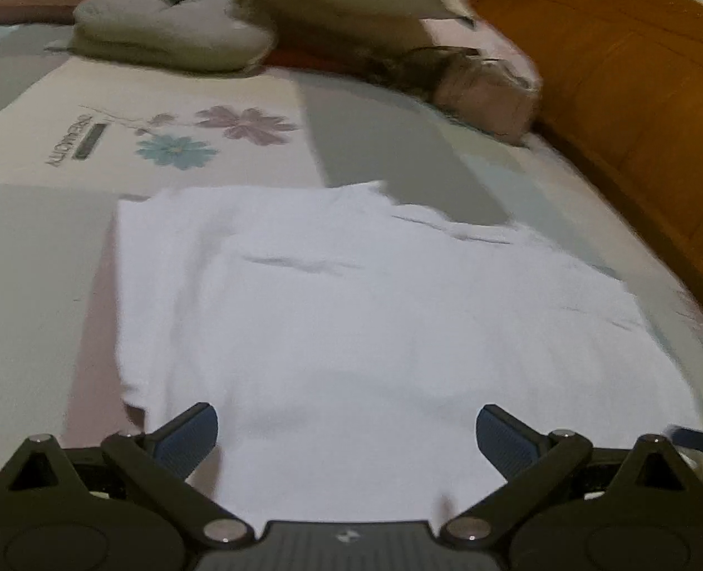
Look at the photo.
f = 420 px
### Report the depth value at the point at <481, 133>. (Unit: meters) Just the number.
0.726

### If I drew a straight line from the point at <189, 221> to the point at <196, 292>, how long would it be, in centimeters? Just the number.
6.2

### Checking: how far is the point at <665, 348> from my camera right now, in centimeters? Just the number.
38.6

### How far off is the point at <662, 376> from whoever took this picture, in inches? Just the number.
12.9

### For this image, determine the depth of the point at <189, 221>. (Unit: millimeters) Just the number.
246

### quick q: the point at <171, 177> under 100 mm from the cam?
no

